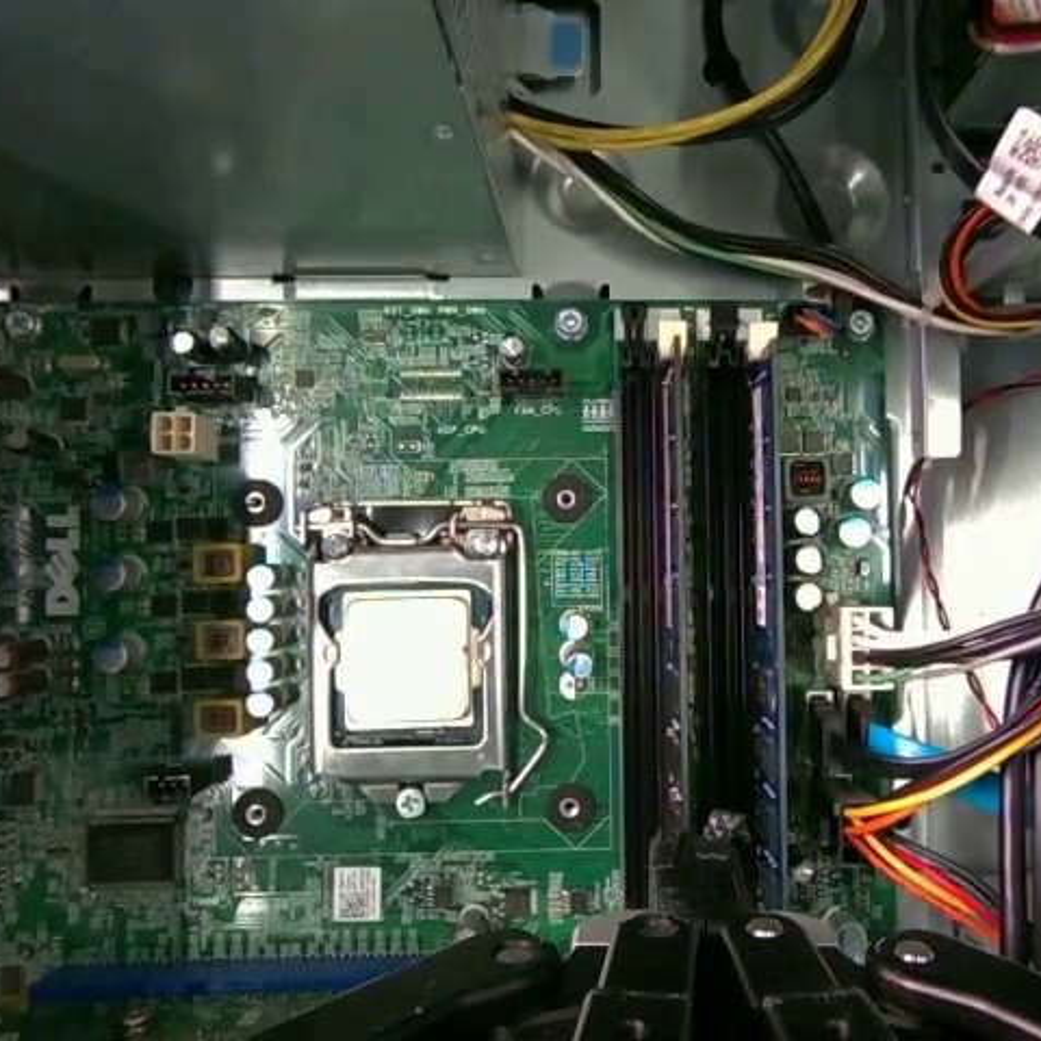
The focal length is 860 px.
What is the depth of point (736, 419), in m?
0.20
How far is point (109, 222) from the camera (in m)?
0.18
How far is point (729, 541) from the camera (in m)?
0.20
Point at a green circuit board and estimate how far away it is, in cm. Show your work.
Pixel: (352, 402)
Endpoints: (280, 306), (285, 959)
Apparent span = √((285 − 280)² + (959 − 306)²) = 653 px
Physical span ≈ 15.8 cm
Distance from the camera = focal length × physical span / apparent span = 860 × 15.8 / 653 = 20.8 cm
